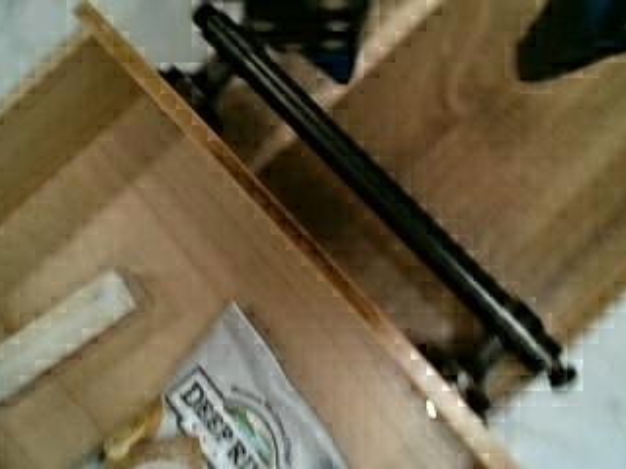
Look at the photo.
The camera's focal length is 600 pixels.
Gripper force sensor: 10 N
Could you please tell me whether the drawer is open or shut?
The drawer is open.
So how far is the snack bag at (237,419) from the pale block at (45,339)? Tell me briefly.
About 132 millimetres apart.
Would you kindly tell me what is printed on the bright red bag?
The bag is actually silvery grey, and its visible lettering starts with "DEEP RI".
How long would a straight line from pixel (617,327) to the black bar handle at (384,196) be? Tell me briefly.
Close to 181 millimetres.
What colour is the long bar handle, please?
Black.
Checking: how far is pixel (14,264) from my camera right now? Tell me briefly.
Maybe 427 millimetres.
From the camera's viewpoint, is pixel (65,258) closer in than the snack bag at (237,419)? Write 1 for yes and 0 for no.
0
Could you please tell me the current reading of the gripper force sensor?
The gripper force sensor reads 10 N.
